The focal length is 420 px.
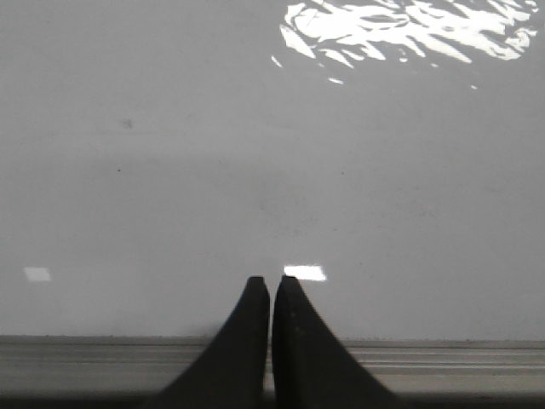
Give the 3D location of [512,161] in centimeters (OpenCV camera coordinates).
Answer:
(10.1, -1.1, 17.9)

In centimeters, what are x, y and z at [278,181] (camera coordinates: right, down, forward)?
(0.2, -0.2, 16.8)

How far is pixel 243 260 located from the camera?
0.161m

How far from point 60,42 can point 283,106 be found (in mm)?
94

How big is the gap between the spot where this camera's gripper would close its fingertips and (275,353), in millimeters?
16

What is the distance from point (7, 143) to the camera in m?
0.164

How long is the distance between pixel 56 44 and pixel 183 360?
13.3cm

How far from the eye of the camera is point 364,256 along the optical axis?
165 millimetres

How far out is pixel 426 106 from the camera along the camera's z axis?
180 millimetres

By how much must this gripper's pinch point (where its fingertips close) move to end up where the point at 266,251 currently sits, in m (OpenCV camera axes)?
(-0.002, -0.008, 0.046)

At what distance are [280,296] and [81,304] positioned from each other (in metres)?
0.090

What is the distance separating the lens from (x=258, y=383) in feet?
0.224

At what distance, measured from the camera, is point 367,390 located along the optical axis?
0.066m

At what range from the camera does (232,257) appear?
0.529 ft

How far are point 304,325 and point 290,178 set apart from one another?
0.289 ft

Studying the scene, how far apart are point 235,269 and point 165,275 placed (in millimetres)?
26

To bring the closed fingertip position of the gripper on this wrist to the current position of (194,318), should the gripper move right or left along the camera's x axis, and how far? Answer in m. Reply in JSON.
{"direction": "left", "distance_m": 0.029}

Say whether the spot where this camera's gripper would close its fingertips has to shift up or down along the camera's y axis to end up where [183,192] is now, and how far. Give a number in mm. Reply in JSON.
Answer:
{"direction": "up", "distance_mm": 31}

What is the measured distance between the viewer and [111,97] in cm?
17.0

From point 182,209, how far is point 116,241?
27mm

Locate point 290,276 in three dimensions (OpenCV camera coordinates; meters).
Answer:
(0.005, 0.025, 0.116)

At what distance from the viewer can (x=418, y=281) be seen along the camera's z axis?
0.164 metres
